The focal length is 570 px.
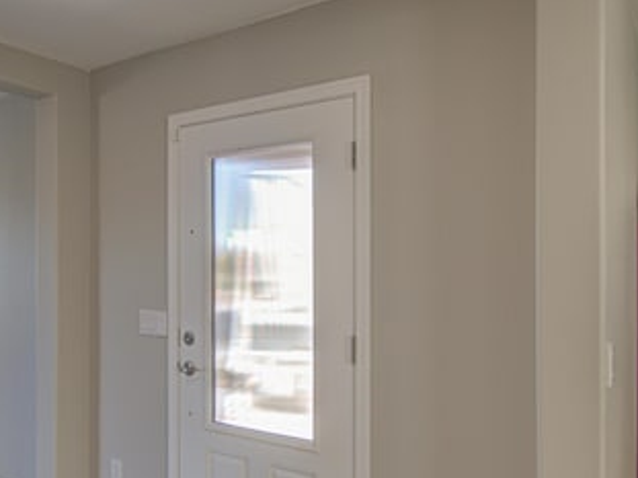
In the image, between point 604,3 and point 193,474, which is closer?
point 604,3

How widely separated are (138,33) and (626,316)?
8.23 ft

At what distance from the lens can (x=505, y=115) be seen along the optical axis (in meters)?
2.03

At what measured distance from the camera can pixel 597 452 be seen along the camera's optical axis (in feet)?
5.24

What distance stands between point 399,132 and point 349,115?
0.23m

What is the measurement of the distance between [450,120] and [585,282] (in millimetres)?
784

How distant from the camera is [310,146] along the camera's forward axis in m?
2.42

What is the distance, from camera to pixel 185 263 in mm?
2778

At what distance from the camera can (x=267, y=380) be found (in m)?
2.51

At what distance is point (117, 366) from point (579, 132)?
248 centimetres

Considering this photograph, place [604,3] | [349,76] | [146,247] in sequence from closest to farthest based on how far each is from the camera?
[604,3], [349,76], [146,247]

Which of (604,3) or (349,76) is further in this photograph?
(349,76)

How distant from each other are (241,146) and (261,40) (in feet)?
1.58

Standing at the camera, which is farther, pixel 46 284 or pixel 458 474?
pixel 46 284

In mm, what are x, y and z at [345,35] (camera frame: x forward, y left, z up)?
(2368, -101, 816)

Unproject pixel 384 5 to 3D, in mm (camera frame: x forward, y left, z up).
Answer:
(2285, -247, 901)

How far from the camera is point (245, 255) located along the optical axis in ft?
8.52

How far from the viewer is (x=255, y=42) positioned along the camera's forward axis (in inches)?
103

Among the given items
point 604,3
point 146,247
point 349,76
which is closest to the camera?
point 604,3

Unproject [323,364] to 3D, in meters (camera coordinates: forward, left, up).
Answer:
(2.33, -0.01, -0.52)

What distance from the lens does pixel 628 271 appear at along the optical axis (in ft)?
8.11

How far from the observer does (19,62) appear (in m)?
2.90

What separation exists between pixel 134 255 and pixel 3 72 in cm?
111
